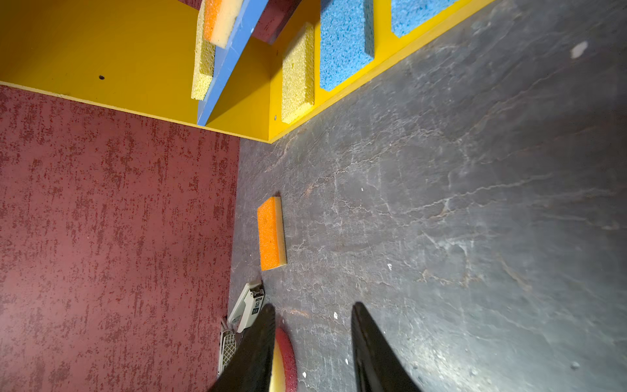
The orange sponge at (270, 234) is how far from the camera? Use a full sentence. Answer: In camera coordinates, the orange sponge at (270, 234) has a depth of 0.396 meters.
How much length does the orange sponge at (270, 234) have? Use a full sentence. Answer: The span of the orange sponge at (270, 234) along its longest direction is 0.116 meters.
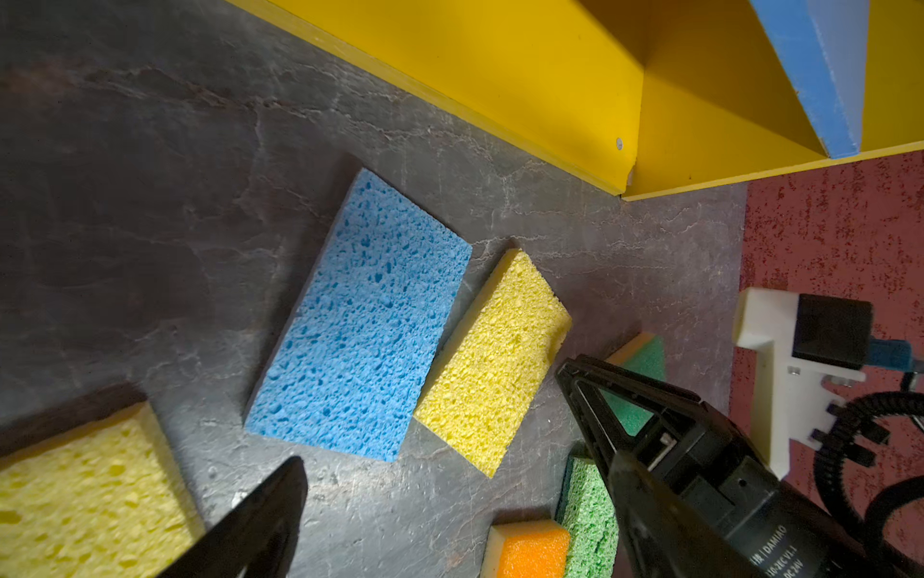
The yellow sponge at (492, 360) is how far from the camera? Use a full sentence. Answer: In camera coordinates, the yellow sponge at (492, 360) has a depth of 0.209 meters.
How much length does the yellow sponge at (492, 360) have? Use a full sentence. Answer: The span of the yellow sponge at (492, 360) along its longest direction is 0.121 meters.
